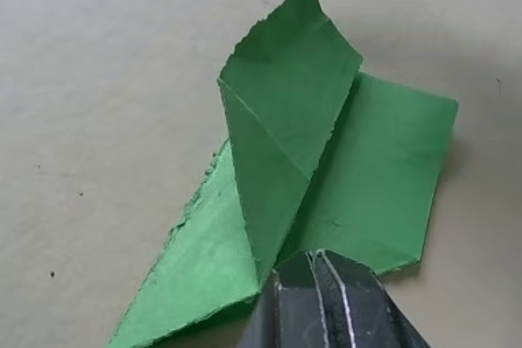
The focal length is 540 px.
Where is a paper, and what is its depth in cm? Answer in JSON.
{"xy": [331, 160], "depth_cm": 17.4}
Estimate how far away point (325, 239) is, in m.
0.154
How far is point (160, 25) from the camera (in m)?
0.205
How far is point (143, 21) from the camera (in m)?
0.204
